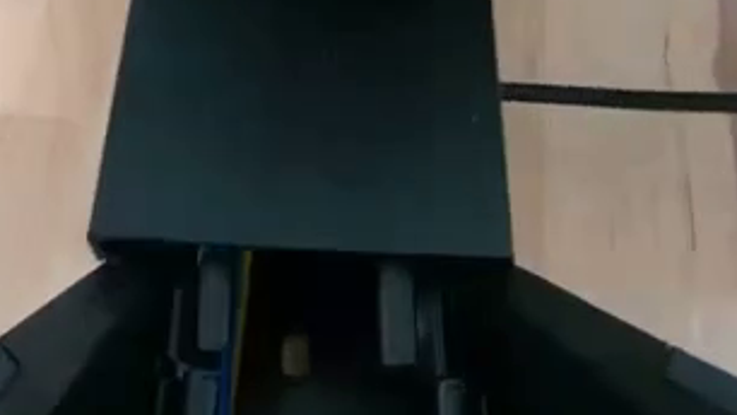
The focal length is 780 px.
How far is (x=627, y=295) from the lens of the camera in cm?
12.2

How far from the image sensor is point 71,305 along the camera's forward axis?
0.264 ft

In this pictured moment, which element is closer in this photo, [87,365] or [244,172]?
[87,365]

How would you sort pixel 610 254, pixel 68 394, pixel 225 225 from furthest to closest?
pixel 610 254, pixel 225 225, pixel 68 394

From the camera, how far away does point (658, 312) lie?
0.121m

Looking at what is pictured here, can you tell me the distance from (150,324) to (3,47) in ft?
0.233

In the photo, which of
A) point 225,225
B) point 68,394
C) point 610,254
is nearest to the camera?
point 68,394

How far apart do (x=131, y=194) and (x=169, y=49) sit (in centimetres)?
2.0

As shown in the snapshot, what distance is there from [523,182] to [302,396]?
1.98 inches

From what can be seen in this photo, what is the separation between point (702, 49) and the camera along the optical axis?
13.9 centimetres

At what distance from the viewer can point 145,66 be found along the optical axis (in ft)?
0.306

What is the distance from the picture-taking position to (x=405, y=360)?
0.089 metres

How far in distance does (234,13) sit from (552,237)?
60 mm

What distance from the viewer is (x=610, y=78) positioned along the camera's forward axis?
13.5 centimetres

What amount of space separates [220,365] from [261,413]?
0.012 m

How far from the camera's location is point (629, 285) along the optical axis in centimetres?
12.3

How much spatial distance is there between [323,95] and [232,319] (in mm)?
29

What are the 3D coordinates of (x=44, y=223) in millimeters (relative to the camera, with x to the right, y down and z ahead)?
(-52, 3, 119)

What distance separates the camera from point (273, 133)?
0.304ft

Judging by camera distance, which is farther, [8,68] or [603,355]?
[8,68]

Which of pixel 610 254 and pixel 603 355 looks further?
pixel 610 254

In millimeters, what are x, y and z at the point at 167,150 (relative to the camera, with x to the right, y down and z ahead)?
(-24, -7, 90)

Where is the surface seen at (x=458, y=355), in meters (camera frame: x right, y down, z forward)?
(0.011, 0.018, 0.102)
